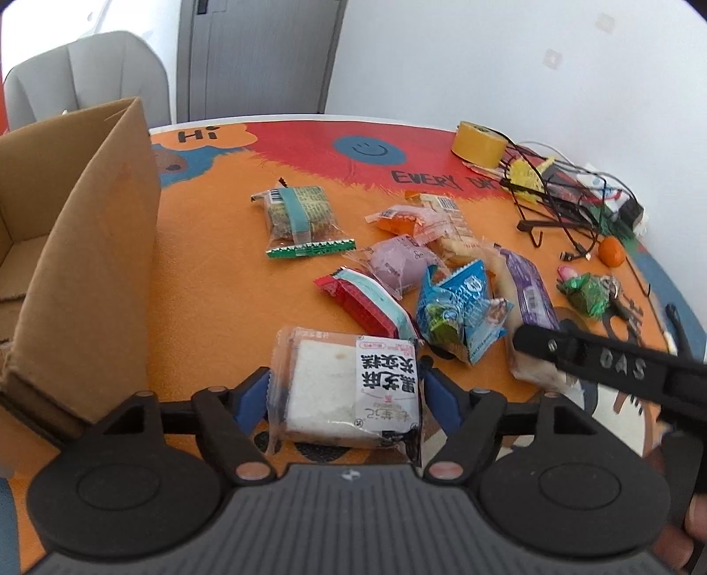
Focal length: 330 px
Between the white cake packet at x=349, y=389 and the open cardboard box at x=89, y=266, the distance is 10.9cm.
Between the open cardboard box and the white cake packet, the one lying at greater depth is the white cake packet.
